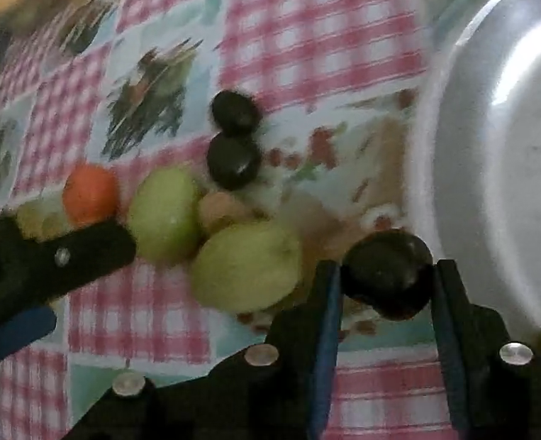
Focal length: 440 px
Question: Calculate the distance from the surface at (67, 20) to the surface at (479, 119). (Unit: centimetres) Roughly is fine. Tell me briefly.
Answer: Best guess: 44 centimetres.

Question: Would you say the surface at (32, 154) sits under 90 centimetres away from the camera?
Answer: yes

Question: How far from the camera would you say the surface at (171, 422) is? (Unit: centimetres) Roughly is fine. Answer in a sentence.
Answer: The surface at (171, 422) sits about 8 centimetres away.

